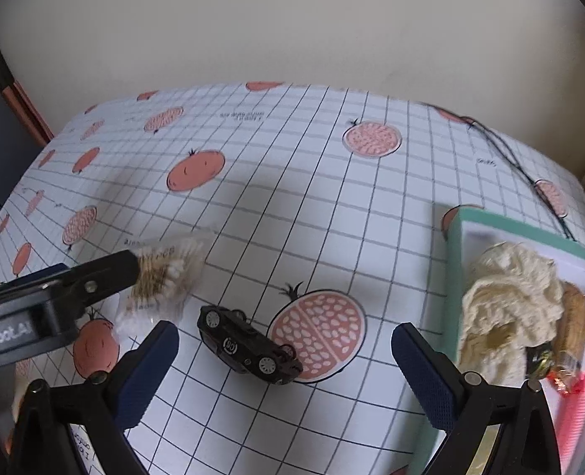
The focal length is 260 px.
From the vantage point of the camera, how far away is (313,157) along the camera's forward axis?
25.1 centimetres

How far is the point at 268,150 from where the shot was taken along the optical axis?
26.5cm

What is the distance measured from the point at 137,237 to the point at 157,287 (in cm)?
9.7

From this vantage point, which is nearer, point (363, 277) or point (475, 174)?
point (363, 277)

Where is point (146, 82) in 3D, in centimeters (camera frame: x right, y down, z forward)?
(-36.4, -39.9, 48.7)

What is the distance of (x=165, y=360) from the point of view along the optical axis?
85 millimetres

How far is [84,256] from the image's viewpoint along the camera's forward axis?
224 mm

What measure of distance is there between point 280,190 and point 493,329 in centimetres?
20.6

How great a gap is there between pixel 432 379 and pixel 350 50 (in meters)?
0.431

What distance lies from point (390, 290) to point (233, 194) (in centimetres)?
16.2

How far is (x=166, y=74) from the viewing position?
45.5 cm

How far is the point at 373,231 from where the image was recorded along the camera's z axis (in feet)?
0.658

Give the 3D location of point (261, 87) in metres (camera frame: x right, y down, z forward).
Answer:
(-0.046, -0.236, 0.351)

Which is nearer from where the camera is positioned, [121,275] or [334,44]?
[121,275]

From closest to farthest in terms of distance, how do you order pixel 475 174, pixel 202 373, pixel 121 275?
pixel 121 275, pixel 202 373, pixel 475 174

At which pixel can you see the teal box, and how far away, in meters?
(456, 288), 0.145 meters

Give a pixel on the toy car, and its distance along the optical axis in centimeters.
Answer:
(247, 344), 13.5 centimeters

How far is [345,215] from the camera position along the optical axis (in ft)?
0.692

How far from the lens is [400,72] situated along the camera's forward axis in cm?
32.3
